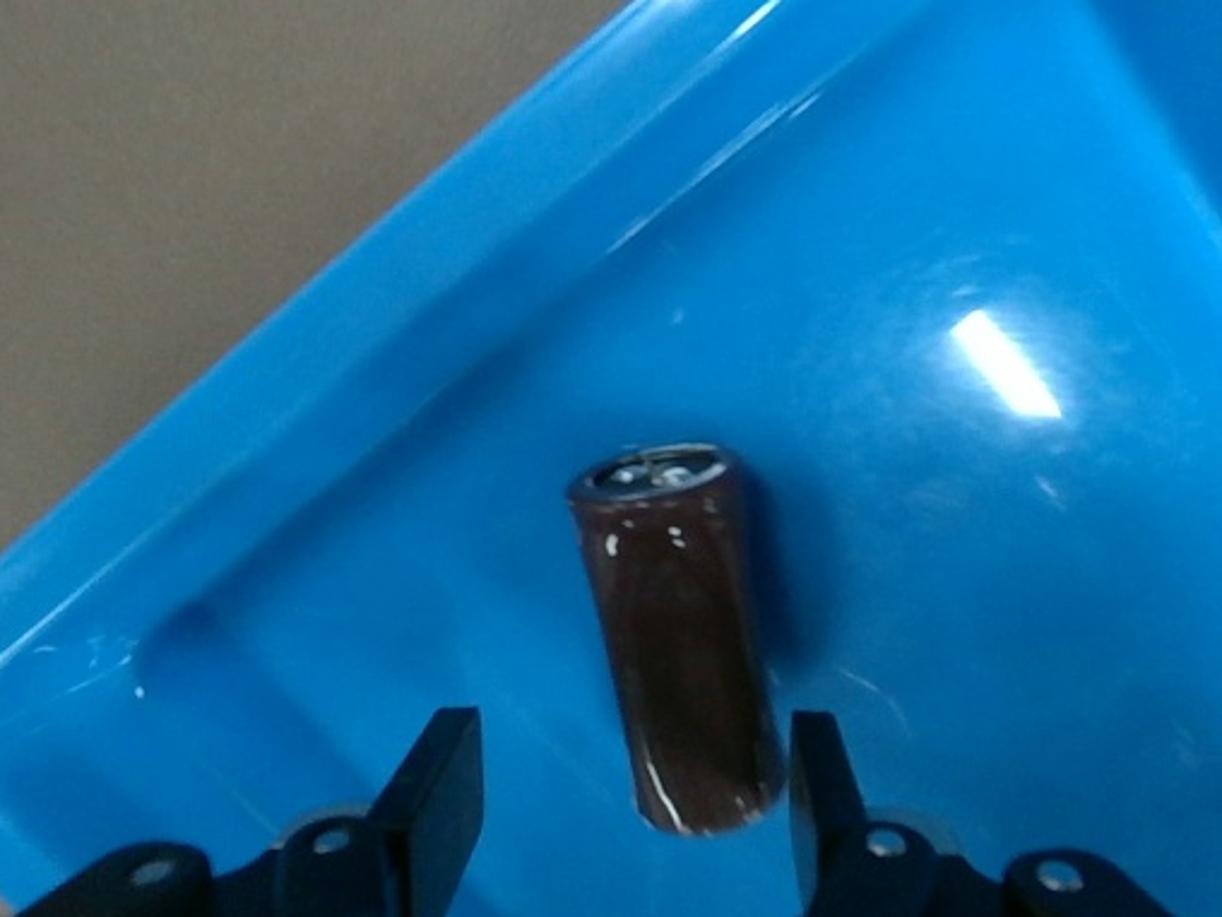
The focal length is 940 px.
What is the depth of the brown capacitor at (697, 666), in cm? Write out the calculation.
Physical size ~ 6.5 cm
Edges: (648, 451), (734, 828)
Size in the image = sqrt((734 - 648)**2 + (828 - 451)**2) = 387 px
Depth = focal length * physical size / size in the image = 940 * 6.5 / 387 = 15.8 cm
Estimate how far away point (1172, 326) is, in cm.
16.0
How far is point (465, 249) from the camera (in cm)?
13.0
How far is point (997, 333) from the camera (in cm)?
16.1
